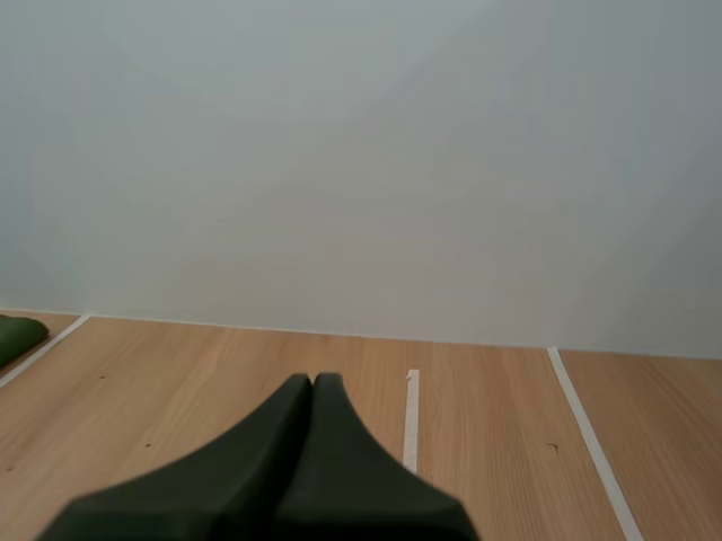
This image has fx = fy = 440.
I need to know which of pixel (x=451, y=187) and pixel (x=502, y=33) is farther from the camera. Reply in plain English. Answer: I think pixel (x=451, y=187).
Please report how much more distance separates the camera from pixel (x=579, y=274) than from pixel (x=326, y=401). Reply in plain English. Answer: Roughly 37.8 cm farther from the camera.
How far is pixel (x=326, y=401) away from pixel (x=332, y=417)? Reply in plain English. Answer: Somewhere around 0.9 cm.
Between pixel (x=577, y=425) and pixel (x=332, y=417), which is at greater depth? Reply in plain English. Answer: Pixel (x=577, y=425) is the more distant one.
